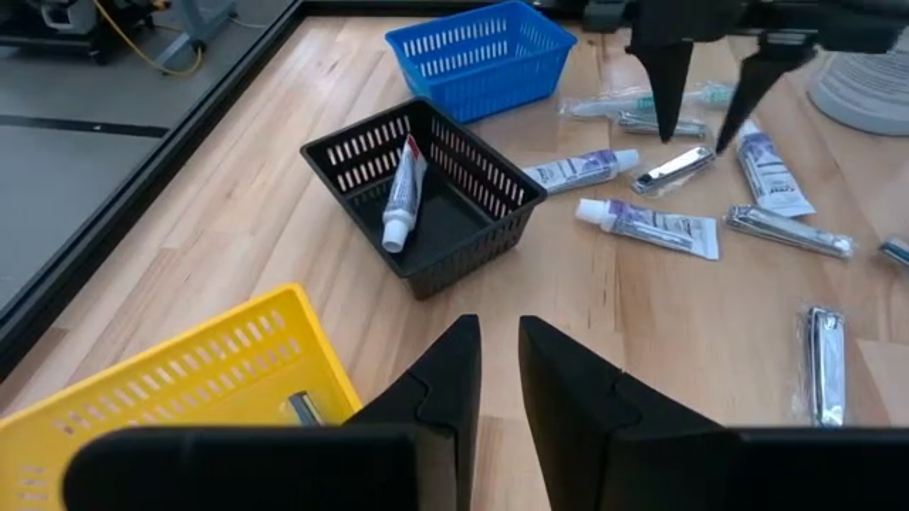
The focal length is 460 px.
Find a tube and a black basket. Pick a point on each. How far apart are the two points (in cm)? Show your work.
Tube: pixel (683, 233), depth ≈ 32.9 cm
Black basket: pixel (480, 196), depth ≈ 35.3 cm
Gap in the image plane ≈ 14.8 cm
Depth gap = 35.3 - 32.9 = 2.4 cm
Distance = sqrt(gap in the image plane^2 + depth gap^2) = sqrt(14.8^2 + 2.4^2) = 15.0 cm
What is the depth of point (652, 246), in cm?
33.3
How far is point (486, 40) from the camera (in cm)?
49.9
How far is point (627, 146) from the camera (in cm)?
40.5
